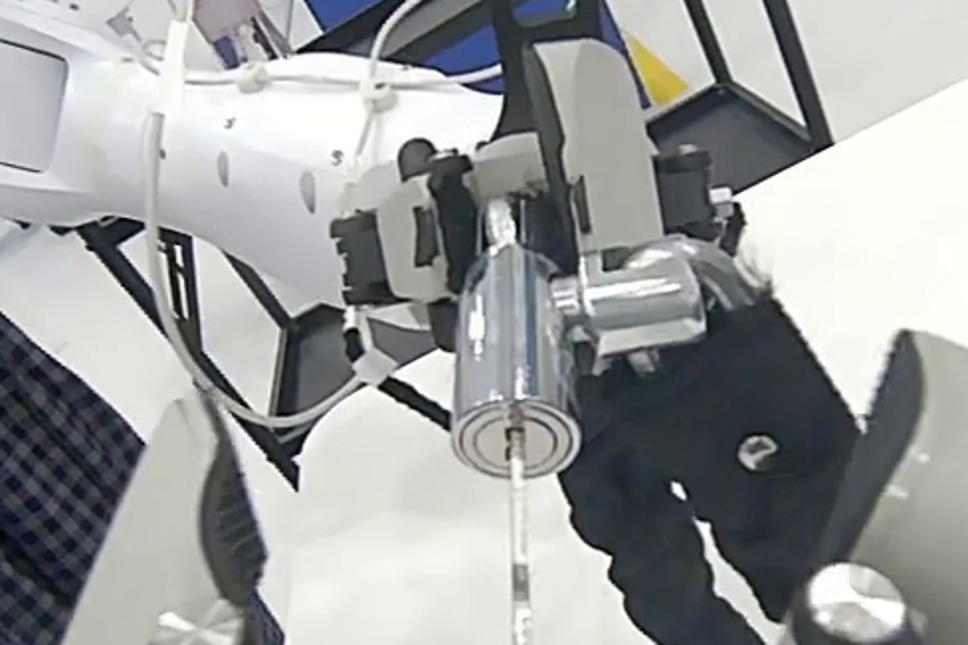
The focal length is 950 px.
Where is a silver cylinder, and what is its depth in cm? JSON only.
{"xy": [513, 353], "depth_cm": 13.4}
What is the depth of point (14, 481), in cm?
81.8
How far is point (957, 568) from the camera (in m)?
0.09
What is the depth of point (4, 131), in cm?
47.7
